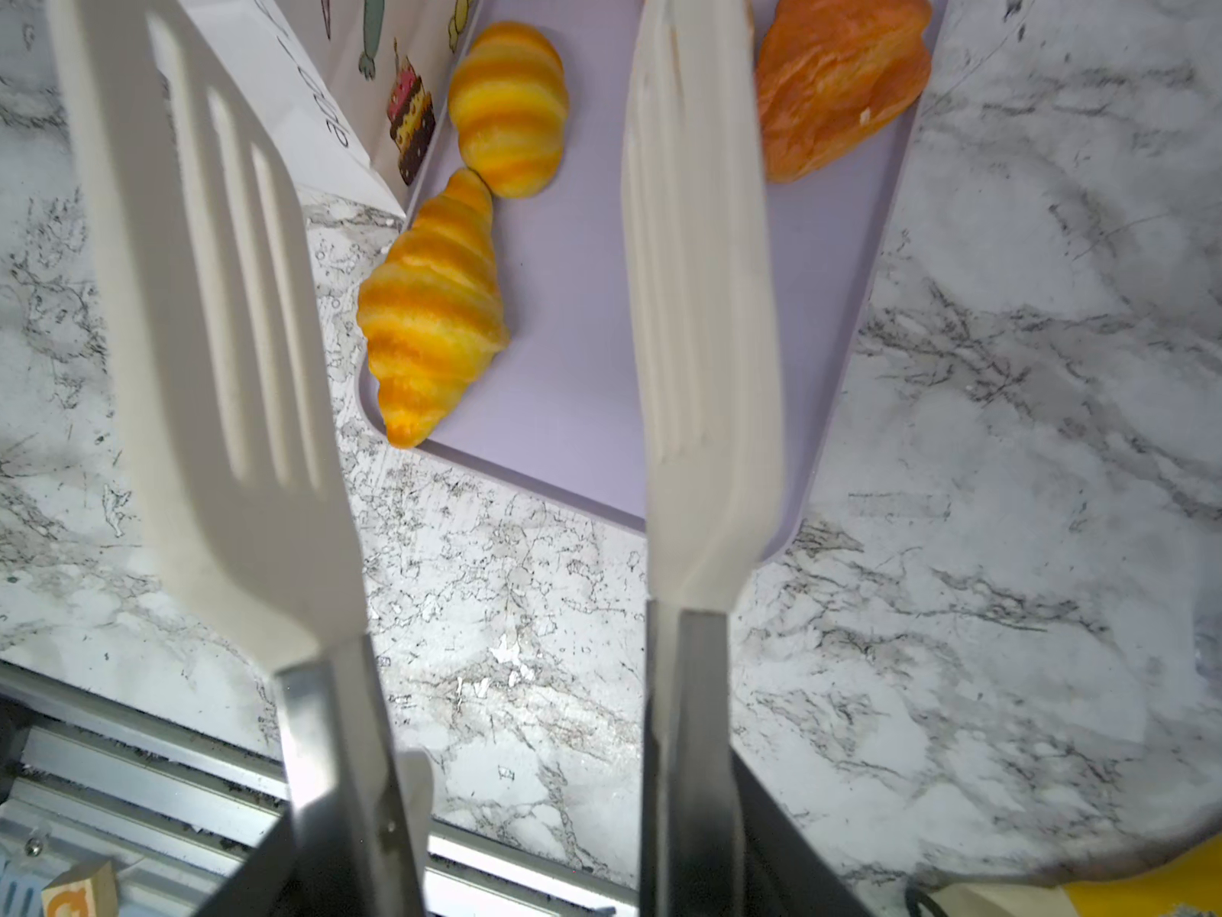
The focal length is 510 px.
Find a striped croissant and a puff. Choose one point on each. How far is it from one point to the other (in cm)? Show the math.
Striped croissant: at (429, 313), depth ≈ 26.3 cm
Puff: at (842, 59), depth ≈ 27.4 cm
Difference in the image plane ≈ 25.4 cm
Depth difference = 27.4 - 26.3 = 1.1 cm
Total distance = sqrt(difference in the image plane^2 + depth difference^2) = sqrt(25.4^2 + 1.1^2) = 25.4 cm
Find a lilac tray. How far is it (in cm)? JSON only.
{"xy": [541, 428], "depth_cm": 30.8}
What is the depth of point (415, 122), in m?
0.292
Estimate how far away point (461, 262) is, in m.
0.272
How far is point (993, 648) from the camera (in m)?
0.291
